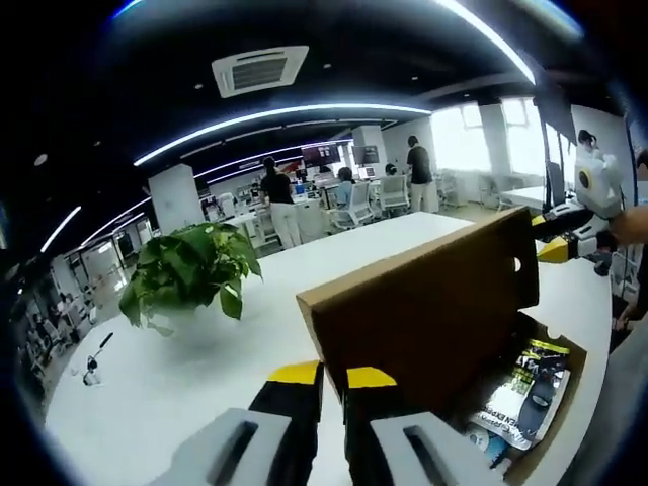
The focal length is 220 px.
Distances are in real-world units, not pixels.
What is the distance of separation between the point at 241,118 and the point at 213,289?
3.925m

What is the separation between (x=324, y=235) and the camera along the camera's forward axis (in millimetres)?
3138

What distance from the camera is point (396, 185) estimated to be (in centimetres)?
307.8

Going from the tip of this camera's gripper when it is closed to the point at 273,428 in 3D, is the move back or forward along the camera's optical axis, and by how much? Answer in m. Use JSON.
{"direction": "back", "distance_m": 0.076}

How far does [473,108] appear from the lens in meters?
2.925

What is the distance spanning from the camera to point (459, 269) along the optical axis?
6.21 inches

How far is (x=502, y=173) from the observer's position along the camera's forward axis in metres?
3.017

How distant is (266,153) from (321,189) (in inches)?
130.27

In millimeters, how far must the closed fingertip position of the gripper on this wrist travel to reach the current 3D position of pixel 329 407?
224

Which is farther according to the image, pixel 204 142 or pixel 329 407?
pixel 204 142

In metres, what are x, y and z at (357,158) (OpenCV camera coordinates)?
(0.419, -1.820, 3.366)

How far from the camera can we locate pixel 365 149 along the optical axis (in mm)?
3353

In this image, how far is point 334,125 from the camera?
504.9 cm

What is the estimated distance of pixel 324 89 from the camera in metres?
2.873

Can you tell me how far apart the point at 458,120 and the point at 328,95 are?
9.698 feet

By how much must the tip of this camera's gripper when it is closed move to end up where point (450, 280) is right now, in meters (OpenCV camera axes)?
(0.097, -0.036, 0.030)

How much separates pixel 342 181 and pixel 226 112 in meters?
2.460

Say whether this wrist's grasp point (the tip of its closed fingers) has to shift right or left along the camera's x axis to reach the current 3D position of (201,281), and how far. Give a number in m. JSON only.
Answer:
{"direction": "left", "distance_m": 0.255}

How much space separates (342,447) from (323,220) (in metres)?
2.995

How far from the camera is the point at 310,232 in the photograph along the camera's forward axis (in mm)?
3041

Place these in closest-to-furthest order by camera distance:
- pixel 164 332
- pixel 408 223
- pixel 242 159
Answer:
pixel 164 332
pixel 408 223
pixel 242 159

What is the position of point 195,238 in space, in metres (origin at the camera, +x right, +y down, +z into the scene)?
(-0.256, -0.047, 0.336)

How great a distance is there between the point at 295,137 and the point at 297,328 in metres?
6.143

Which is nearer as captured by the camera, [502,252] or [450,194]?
[502,252]

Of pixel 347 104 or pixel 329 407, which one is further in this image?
pixel 347 104

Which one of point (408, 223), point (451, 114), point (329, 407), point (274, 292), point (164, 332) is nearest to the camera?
point (329, 407)

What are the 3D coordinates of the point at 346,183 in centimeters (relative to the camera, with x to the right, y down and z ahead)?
(17.4, -106.6, 271.0)
